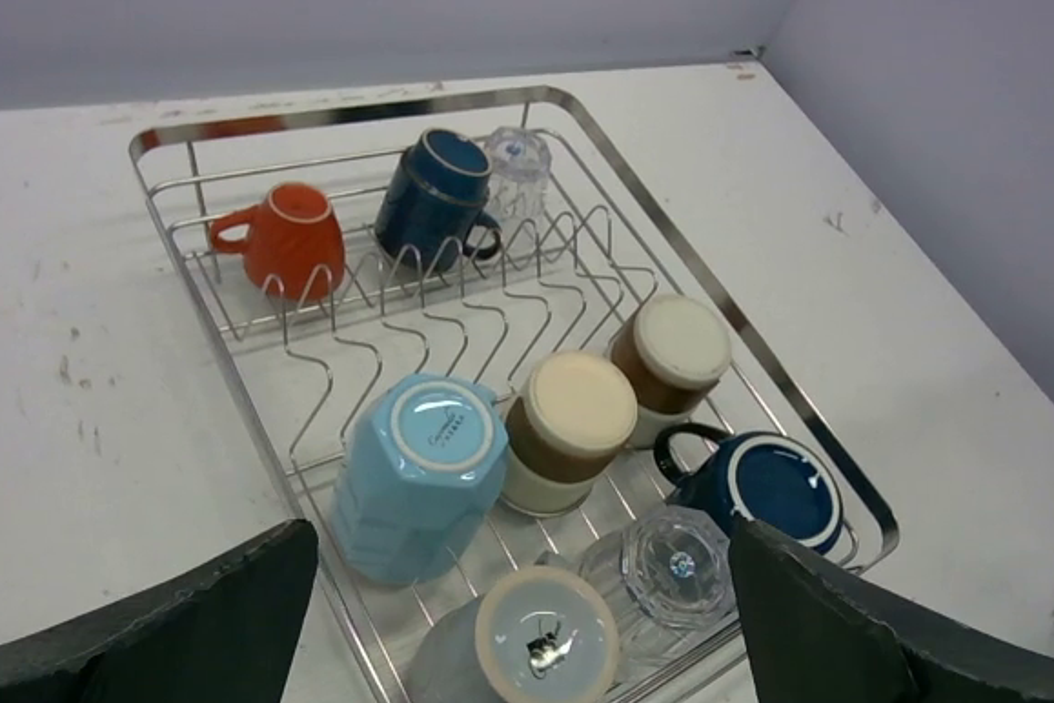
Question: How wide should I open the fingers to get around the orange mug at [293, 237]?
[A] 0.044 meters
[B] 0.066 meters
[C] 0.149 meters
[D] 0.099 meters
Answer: B

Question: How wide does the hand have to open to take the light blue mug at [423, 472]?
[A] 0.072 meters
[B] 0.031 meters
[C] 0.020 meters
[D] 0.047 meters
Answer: A

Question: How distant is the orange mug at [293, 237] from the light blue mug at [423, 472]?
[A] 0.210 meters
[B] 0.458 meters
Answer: A

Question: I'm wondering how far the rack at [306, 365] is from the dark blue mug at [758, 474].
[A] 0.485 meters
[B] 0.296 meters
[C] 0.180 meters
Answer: B

